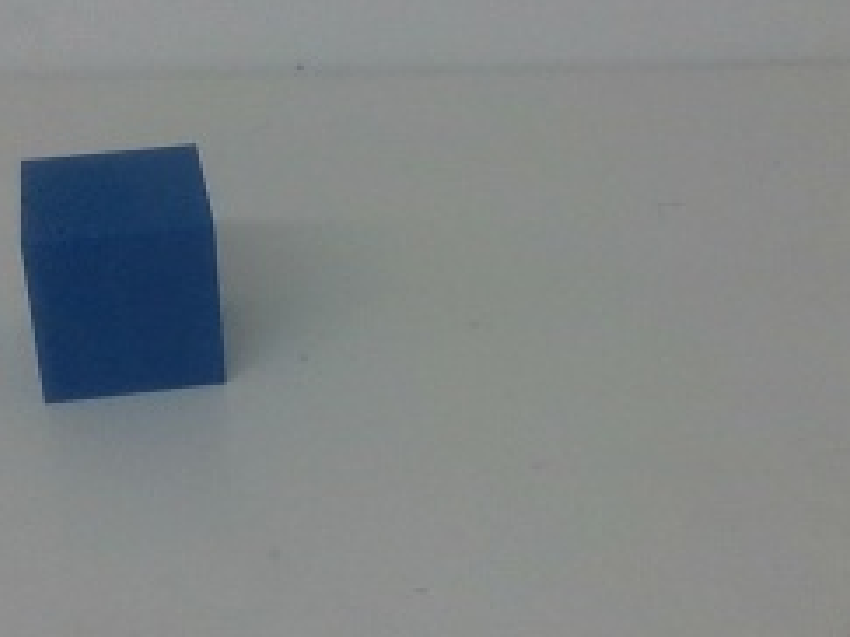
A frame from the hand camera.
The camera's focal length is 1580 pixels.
**Question:** Is the blue cube seen at (117, 208) less than 0.03m wide from edge to edge?
**Answer:** no

**Question:** Horizontally speaking, does the blue cube seen at (117, 208) need to move left or right to be in the middle of the image?
**Answer:** right

